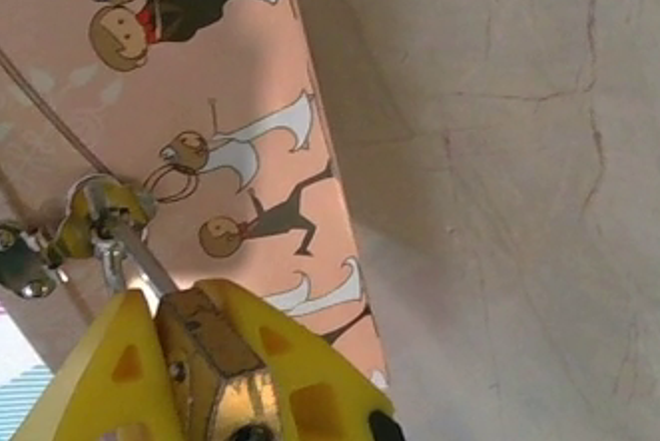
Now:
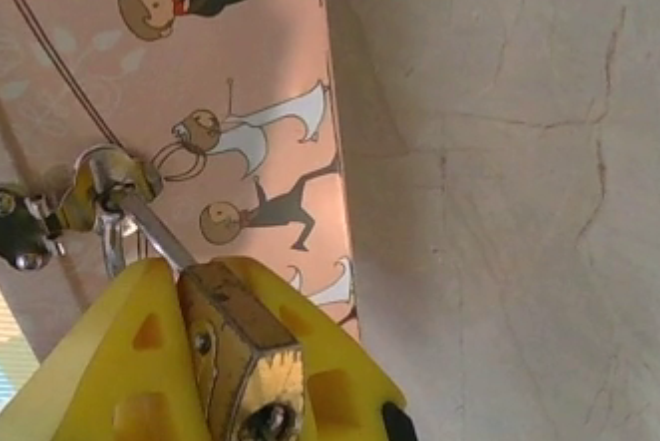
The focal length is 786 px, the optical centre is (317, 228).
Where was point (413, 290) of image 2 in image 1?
[436, 271]
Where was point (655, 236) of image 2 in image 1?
[656, 201]
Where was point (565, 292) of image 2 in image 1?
[578, 264]
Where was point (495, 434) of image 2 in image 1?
[530, 409]
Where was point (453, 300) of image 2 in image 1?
[474, 279]
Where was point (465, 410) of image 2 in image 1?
[500, 387]
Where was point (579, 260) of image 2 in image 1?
[587, 231]
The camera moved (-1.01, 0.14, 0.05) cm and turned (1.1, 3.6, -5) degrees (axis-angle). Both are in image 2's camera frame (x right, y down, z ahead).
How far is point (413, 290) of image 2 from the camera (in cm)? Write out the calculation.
In image 1: (436, 271)
Lens distortion: small
With the camera's turn undone = (436, 271) rotated by (-1.1, -3.6, 5) degrees = (381, 294)
Disparity in x = 381 − 413 = -32 px
Pixels from centre = 381 − 317 = 64 px
Depth = (focal length × move right − pixels from centre × move ahead) ÷ disparity = (786 × (-1.01) − 64 × 0.05) ÷ (-32) = (-793.86 − 3.2) ÷ (-32) = -797.06 ÷ (-32) = 24.9 cm
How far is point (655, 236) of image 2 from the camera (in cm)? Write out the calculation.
In image 1: (656, 201)
Lens distortion: small
With the camera's turn undone = (656, 201) rotated by (-1.1, -3.6, 5) degrees = (599, 243)
Disparity in x = 599 − 655 = -56 px
Pixels from centre = 599 − 317 = 282 px
Depth = (focal length × move right − pixels from centre × move ahead) ÷ disparity = (786 × (-1.01) − 282 × 0.05) ÷ (-56) = (-793.86 − 14.1) ÷ (-56) = -807.96 ÷ (-56) = 14.4 cm
